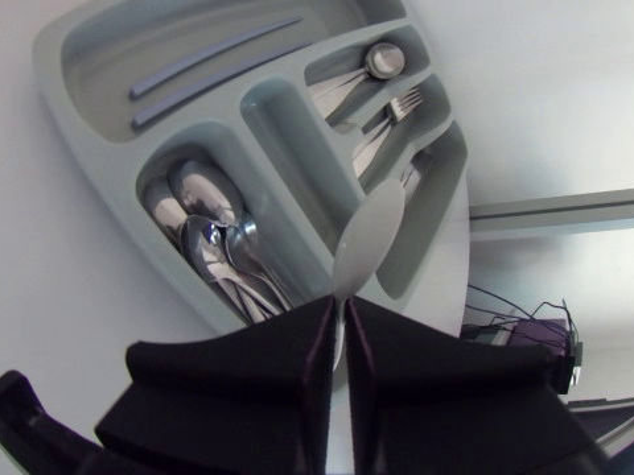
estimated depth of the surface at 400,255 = 26.4 centimeters
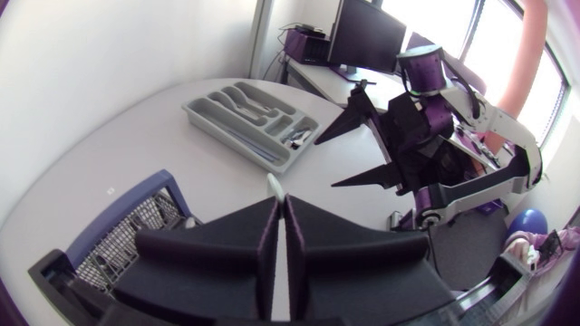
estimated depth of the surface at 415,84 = 22.1 centimeters
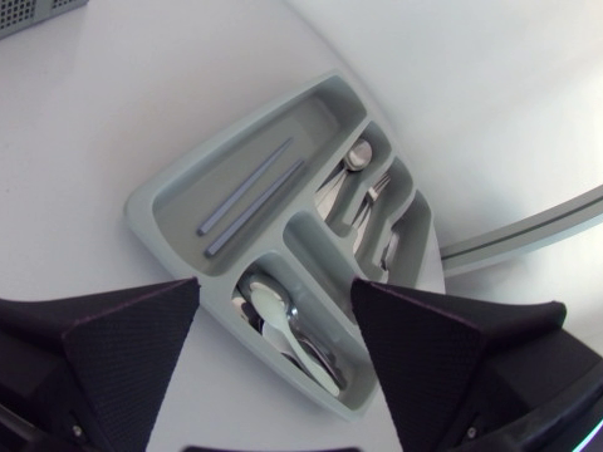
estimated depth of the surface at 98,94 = 18.3 centimeters
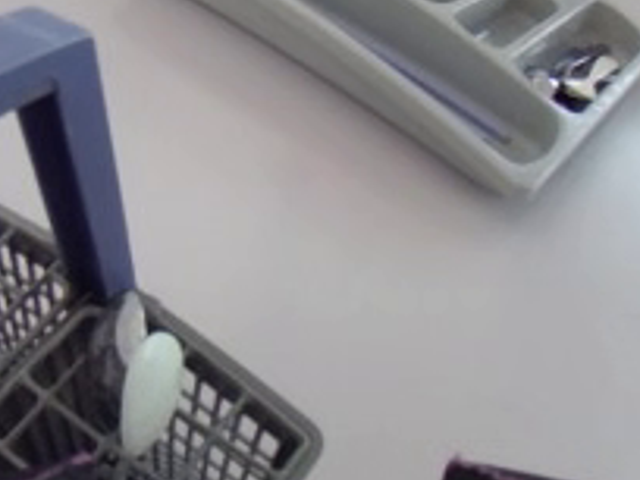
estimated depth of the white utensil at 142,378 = 14.6 centimeters
